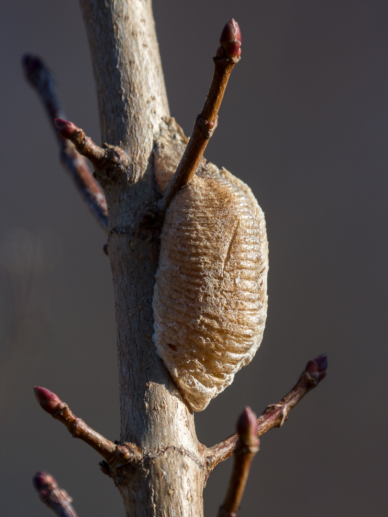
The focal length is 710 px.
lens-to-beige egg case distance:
8.4 centimetres
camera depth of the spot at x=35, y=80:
12.3 centimetres
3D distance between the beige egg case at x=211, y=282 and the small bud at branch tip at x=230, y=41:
2.8 centimetres
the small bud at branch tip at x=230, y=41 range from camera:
6.9 centimetres
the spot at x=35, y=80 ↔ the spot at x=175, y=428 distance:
7.0 centimetres
